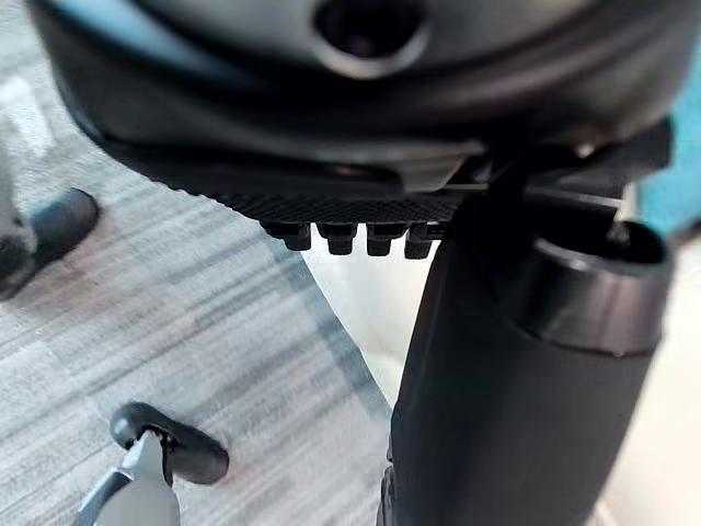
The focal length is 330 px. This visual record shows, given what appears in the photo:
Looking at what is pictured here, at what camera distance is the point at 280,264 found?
0.589m

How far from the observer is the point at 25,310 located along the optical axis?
1.544 feet

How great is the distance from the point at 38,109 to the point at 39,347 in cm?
35.4

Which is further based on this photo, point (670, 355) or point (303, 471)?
point (303, 471)

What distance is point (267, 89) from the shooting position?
0.145ft

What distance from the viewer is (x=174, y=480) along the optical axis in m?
0.531

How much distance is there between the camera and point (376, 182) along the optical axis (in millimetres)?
57

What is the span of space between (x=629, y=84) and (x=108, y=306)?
2.080 feet

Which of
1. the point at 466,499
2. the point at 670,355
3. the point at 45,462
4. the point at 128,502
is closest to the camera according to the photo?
the point at 466,499

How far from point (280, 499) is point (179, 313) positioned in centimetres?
37.0

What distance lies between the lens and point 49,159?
1.569 ft

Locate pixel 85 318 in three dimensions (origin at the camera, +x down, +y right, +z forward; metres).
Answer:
(0.059, -0.424, 0.495)

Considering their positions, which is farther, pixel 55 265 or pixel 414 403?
pixel 55 265

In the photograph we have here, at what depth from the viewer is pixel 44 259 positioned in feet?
1.543

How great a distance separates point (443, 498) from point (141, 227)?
0.600 m

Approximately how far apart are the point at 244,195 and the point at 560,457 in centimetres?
7.4

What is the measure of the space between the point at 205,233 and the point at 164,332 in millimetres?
173

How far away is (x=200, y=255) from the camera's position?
0.547m

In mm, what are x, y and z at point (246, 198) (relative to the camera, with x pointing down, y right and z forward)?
(-17, -25, 68)

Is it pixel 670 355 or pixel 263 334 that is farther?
pixel 263 334

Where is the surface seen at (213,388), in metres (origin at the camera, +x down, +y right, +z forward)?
(0.183, -0.255, 0.549)

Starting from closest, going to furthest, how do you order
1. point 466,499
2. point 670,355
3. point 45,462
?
point 466,499 → point 670,355 → point 45,462

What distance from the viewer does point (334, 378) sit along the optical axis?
24.28 inches
